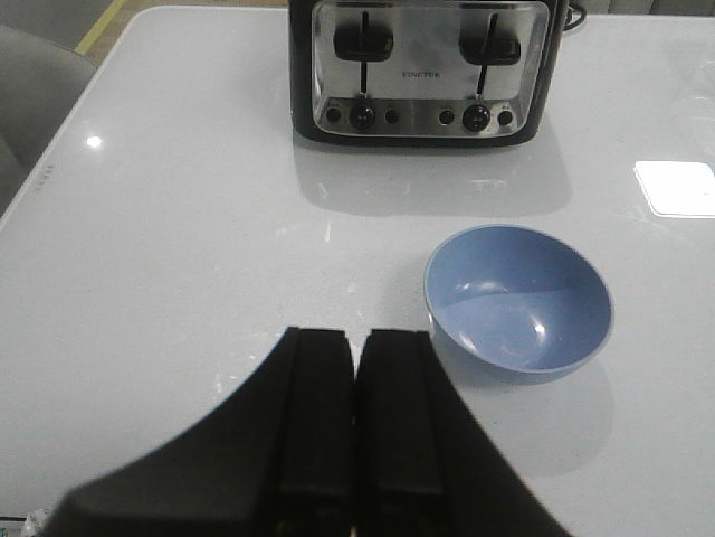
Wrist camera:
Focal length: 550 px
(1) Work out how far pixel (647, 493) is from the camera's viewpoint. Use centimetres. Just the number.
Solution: 35
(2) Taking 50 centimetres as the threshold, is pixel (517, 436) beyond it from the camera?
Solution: No.
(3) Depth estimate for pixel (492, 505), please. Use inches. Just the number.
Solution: 3
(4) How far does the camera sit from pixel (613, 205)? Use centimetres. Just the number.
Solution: 54
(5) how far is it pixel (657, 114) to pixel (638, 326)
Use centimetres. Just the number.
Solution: 32
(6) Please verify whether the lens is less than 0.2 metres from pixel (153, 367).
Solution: No.
